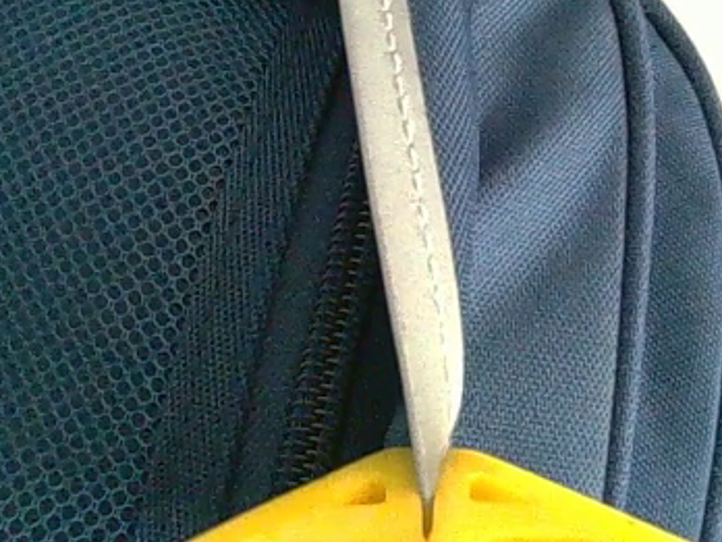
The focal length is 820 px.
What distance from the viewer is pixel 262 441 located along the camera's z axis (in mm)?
112

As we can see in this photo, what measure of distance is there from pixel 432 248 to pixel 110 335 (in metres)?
0.051

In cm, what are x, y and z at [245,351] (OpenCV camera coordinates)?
(-1.6, 1.1, 11.6)

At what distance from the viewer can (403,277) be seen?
9.1cm

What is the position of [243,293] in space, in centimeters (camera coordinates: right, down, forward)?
(-1.6, 0.3, 11.8)

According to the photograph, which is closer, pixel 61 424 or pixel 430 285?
pixel 430 285

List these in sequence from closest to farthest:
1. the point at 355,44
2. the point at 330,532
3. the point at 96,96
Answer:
the point at 330,532 → the point at 355,44 → the point at 96,96

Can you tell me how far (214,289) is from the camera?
0.391ft

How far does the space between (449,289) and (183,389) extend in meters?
0.044

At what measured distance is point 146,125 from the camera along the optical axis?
0.125 m

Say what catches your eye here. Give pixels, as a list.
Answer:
- mesh panel [3, 231]

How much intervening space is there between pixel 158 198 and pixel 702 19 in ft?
1.766

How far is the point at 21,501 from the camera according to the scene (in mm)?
113

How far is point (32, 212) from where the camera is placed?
120 millimetres

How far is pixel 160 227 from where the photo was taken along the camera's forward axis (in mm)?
121

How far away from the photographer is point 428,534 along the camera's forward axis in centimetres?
7.4
